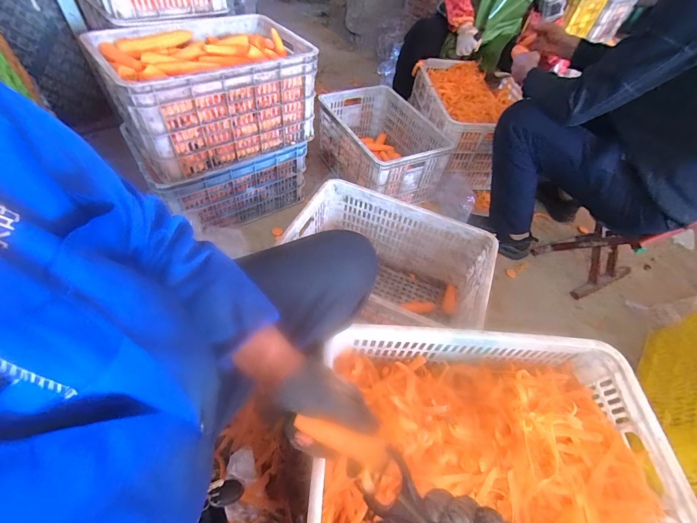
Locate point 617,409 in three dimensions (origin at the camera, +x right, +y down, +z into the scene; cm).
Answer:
(54.8, 30.1, 63.7)

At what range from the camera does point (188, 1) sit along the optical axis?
978 mm

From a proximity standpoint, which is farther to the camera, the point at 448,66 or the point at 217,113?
the point at 448,66

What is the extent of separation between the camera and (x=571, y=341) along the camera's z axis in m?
0.66

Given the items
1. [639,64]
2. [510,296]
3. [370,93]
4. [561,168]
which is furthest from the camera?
[370,93]

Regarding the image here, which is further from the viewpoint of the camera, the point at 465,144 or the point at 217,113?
the point at 465,144

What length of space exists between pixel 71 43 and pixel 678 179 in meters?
2.15

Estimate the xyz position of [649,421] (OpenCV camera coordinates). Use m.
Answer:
(0.560, 0.297, 0.582)

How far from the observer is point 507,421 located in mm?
592

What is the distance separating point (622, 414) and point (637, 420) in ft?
0.09

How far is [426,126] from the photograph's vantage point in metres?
1.33

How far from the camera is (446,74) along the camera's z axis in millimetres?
1545

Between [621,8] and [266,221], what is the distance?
2.32 m

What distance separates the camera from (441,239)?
37.91 inches

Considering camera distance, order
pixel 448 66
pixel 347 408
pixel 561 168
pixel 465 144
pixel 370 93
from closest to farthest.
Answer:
1. pixel 347 408
2. pixel 561 168
3. pixel 465 144
4. pixel 370 93
5. pixel 448 66

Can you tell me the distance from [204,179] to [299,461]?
2.705 feet

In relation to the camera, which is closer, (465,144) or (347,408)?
(347,408)

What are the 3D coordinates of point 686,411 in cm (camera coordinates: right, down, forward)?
(81.8, 36.2, 75.7)

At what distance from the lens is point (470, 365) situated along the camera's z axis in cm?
71.4

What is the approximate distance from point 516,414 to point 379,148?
119.8 centimetres

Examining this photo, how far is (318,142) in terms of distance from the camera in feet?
4.84

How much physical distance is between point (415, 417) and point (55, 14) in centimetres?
188.0

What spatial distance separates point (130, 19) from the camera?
89.4 cm
